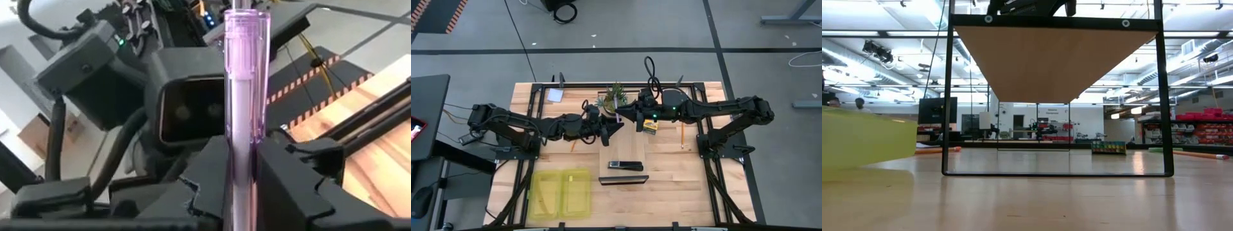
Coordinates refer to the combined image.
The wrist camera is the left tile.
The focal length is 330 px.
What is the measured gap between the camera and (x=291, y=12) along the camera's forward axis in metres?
1.031

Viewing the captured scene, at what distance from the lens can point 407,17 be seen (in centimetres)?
257.8

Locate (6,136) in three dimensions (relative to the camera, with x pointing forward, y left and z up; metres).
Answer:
(4.831, 2.876, -0.302)

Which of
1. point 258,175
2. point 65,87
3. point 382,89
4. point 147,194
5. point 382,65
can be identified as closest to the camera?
point 258,175

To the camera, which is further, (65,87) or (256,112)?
(65,87)

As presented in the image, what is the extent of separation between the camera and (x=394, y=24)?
2.609 m

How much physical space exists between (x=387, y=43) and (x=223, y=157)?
2824mm

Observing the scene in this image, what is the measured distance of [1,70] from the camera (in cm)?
491.2

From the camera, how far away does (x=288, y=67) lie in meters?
3.078

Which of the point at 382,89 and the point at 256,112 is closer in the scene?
the point at 256,112

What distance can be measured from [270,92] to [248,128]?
2846 mm

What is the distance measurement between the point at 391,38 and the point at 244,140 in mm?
2848

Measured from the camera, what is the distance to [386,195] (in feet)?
1.651

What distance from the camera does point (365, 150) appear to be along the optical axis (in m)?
0.594

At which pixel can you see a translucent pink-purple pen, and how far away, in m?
(241, 83), 0.103 m

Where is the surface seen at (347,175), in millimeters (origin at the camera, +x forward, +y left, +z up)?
(577, -248, -104)

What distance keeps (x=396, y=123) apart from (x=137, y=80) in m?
0.542

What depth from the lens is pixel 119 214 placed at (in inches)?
6.15
